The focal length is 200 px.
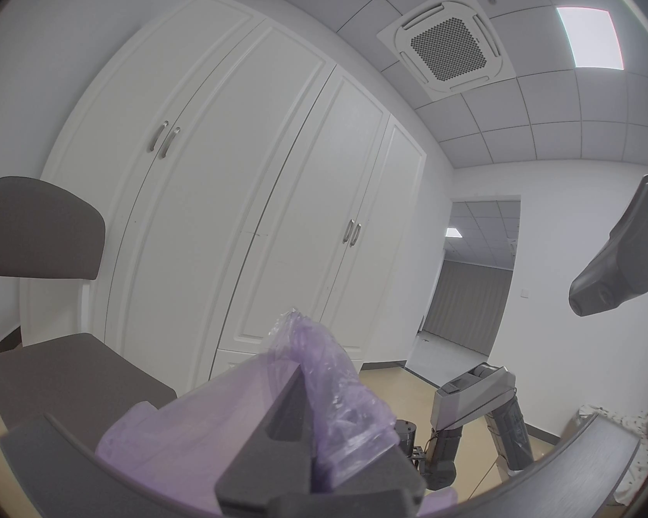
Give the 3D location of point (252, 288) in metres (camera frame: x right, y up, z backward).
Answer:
(-0.257, -0.104, -0.691)

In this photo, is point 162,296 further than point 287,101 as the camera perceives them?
No

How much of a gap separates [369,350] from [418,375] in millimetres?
936

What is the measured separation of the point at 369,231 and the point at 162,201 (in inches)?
33.52

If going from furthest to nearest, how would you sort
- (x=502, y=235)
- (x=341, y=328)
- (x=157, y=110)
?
1. (x=502, y=235)
2. (x=341, y=328)
3. (x=157, y=110)

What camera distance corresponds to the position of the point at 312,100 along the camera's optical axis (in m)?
0.705

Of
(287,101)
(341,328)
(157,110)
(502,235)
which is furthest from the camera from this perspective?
(502,235)

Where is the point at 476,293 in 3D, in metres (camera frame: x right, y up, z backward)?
(4.145, -0.937, -4.640)

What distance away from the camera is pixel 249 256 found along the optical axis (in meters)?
0.671

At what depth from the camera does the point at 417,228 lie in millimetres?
2128

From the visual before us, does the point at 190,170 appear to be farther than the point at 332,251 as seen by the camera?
No

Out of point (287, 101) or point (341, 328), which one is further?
point (341, 328)

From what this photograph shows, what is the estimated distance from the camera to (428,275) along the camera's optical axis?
2.426 m

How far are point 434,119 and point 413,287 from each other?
2.028 m

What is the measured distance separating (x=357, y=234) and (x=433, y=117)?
214.0cm

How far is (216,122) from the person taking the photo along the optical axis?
53.8 centimetres

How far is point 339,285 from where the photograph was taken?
90.6 centimetres

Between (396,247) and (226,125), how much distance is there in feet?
3.217

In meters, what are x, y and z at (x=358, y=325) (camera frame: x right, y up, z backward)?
(0.183, -0.350, -1.014)

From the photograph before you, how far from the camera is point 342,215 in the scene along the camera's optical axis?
863 millimetres

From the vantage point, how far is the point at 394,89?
172.1cm

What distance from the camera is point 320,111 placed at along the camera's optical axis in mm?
734

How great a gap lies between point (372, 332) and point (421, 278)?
159.1 cm
